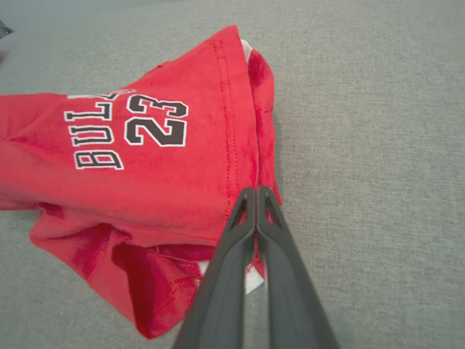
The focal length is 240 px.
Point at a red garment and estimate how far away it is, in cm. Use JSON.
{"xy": [133, 160], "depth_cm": 12.5}
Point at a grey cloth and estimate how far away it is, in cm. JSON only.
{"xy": [415, 79], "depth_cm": 19.4}
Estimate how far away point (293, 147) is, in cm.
18.3
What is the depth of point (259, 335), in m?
0.139
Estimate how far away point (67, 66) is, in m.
0.292
